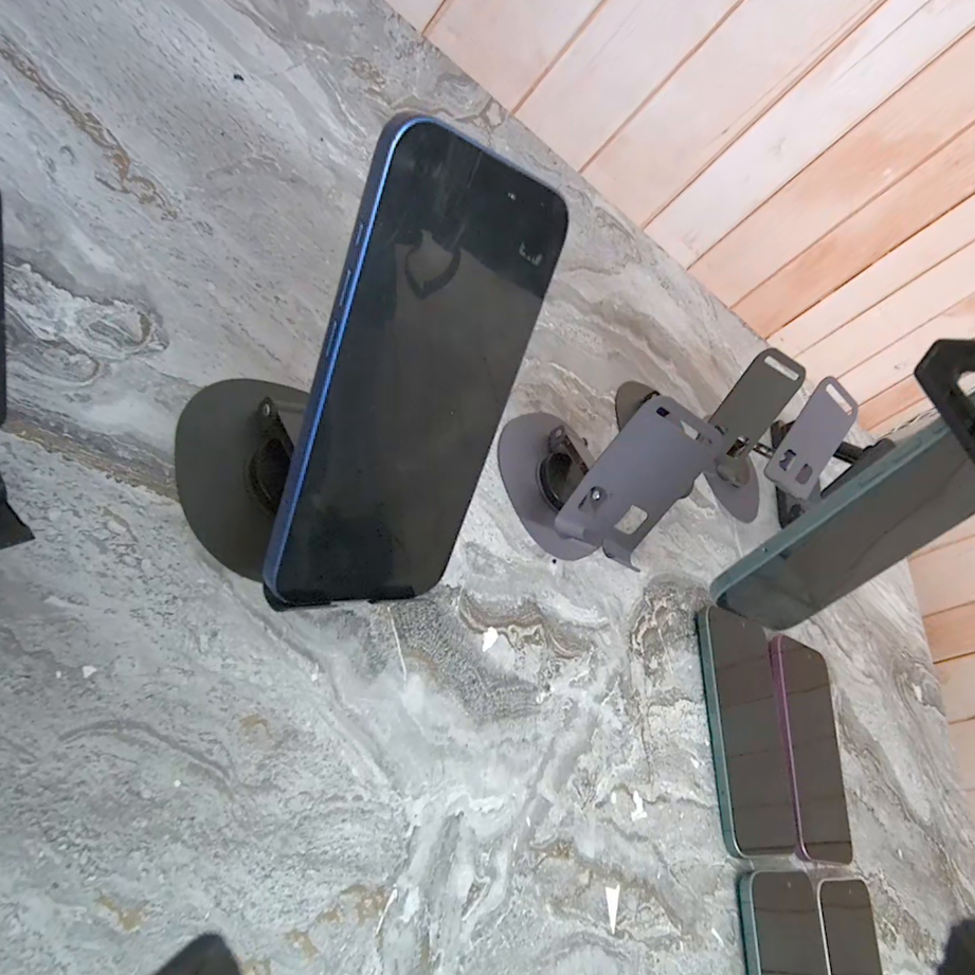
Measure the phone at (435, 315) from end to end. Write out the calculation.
Physical span ≈ 14.1 cm
Edge pixels: (357, 598), (482, 148)
Span in the image = √((482 - 357)² + (598 - 148)²) = 467 px
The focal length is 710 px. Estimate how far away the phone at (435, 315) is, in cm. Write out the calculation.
Depth = focal length × physical span / span in the image = 710 × 14.1 / 467 = 21.4 cm
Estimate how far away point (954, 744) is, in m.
0.774
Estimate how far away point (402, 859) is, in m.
0.264
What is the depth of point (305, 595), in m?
0.237
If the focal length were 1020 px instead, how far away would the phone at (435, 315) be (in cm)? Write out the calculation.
Depth = focal length × physical span / span in the image = 1020 × 14.1 / 467 = 30.8 cm
